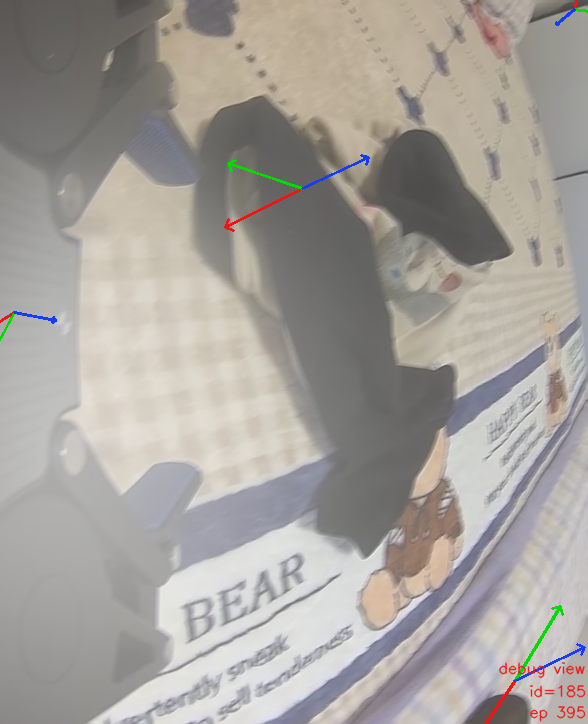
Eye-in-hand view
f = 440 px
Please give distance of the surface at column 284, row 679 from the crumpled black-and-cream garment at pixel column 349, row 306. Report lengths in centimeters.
~26.0 centimetres
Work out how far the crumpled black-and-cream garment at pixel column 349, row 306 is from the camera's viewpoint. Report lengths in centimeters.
~24.0 centimetres
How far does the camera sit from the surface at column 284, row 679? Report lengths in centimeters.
~24.8 centimetres
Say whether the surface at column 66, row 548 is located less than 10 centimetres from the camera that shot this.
yes
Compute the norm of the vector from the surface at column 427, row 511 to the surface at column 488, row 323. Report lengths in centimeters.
~27.1 centimetres
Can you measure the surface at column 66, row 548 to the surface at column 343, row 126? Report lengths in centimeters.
~31.8 centimetres
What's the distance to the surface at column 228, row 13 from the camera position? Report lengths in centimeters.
~24.9 centimetres
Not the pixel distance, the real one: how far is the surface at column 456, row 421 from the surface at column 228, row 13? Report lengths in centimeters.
~43.2 centimetres
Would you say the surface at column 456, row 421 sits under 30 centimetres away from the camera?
no
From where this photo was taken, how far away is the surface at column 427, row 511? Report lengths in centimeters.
~37.3 centimetres
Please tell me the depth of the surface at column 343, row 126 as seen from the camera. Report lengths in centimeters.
~28.9 centimetres
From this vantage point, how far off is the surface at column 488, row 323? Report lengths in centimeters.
~52.1 centimetres
